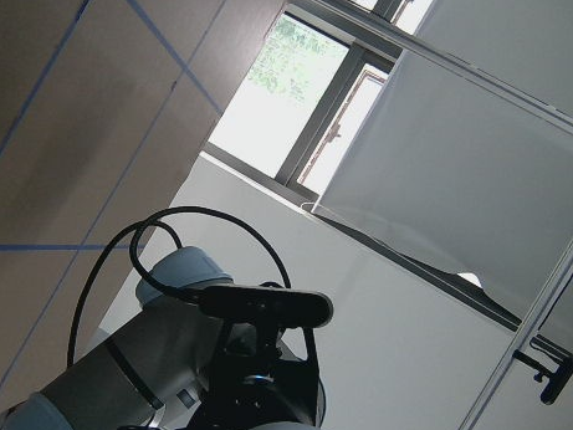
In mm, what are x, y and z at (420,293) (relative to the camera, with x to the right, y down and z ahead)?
(584, 345, 2550)

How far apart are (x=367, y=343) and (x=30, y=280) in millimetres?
1833

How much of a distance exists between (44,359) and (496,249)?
2.030 metres

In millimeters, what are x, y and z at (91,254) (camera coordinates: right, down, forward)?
(-388, 78, 1130)

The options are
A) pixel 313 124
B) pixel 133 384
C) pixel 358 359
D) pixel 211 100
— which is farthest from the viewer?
pixel 313 124

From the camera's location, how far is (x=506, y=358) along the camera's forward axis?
1357mm

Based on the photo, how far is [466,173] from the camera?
2619 millimetres

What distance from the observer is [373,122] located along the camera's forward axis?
2.621 m

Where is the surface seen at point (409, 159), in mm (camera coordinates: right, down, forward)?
(549, -248, 2620)

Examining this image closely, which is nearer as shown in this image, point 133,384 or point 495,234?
point 133,384

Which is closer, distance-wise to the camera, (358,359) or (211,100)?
(211,100)

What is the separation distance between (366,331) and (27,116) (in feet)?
6.752

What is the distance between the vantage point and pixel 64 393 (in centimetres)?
49.5

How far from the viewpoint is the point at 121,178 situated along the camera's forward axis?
1.061m

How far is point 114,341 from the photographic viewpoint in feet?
1.703

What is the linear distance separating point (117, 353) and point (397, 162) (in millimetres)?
2238

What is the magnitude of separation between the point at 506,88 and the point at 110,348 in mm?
1194

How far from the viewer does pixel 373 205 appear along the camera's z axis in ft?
8.587

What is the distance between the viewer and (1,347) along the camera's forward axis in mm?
981

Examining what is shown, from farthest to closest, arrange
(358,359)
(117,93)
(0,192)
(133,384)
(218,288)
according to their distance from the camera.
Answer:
1. (358,359)
2. (117,93)
3. (0,192)
4. (133,384)
5. (218,288)

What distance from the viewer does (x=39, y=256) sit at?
3.031 feet

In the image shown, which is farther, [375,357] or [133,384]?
[375,357]

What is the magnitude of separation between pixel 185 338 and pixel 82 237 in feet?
2.006
